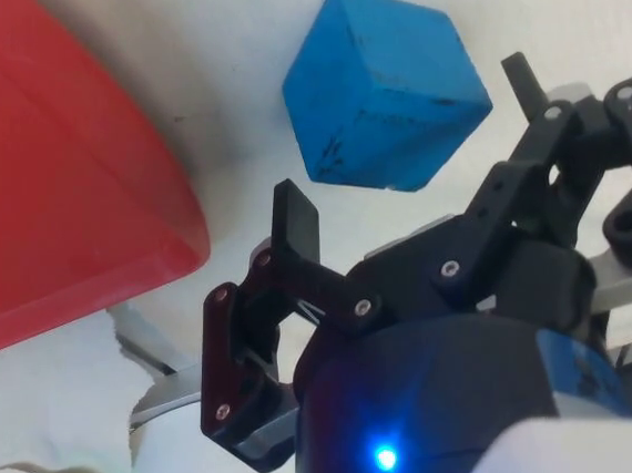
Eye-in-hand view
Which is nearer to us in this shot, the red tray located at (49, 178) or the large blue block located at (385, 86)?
the large blue block
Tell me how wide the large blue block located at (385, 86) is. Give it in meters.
about 0.075 meters
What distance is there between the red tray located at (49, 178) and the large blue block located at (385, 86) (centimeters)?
about 14.8 centimeters
